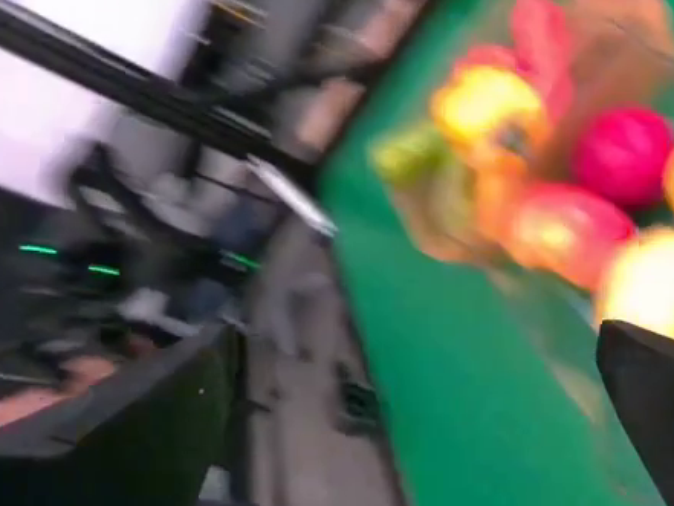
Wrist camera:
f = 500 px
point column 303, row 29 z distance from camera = 100 cm
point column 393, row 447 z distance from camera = 48 cm
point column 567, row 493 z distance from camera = 32 cm
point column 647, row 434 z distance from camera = 9 cm
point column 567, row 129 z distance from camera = 35 cm
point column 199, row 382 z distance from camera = 9 cm
